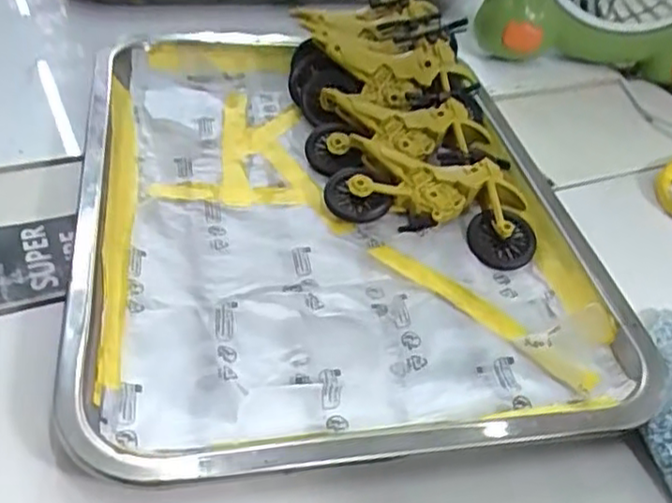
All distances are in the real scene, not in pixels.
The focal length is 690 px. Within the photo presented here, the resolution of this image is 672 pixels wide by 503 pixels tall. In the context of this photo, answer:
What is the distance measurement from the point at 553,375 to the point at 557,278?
0.07m

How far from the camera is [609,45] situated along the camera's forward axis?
1.901 ft

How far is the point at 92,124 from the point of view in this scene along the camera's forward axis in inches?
15.87

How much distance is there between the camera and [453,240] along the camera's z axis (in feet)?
1.25

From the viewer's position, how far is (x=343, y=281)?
353mm

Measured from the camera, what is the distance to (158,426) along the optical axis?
28.0 cm

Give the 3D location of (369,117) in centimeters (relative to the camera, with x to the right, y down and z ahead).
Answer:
(2.1, -8.2, 42.5)

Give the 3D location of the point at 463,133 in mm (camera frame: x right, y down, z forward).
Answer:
(81, -75, 438)

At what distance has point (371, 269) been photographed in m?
0.36

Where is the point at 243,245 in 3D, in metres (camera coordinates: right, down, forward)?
(-0.048, -0.003, 0.363)

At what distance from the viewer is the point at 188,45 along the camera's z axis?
481mm

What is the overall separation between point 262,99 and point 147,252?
16.1 centimetres

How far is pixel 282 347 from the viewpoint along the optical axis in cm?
31.4

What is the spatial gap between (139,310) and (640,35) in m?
0.48

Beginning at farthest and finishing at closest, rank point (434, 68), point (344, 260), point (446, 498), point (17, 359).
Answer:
point (434, 68)
point (344, 260)
point (17, 359)
point (446, 498)

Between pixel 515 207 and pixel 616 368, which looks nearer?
pixel 616 368

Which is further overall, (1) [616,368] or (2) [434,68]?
(2) [434,68]

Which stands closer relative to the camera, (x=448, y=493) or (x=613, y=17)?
(x=448, y=493)

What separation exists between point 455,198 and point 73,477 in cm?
23.9

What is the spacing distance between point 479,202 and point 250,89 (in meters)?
0.18

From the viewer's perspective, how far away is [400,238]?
380mm

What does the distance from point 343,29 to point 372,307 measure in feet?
0.80

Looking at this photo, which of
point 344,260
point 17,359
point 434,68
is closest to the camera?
point 17,359
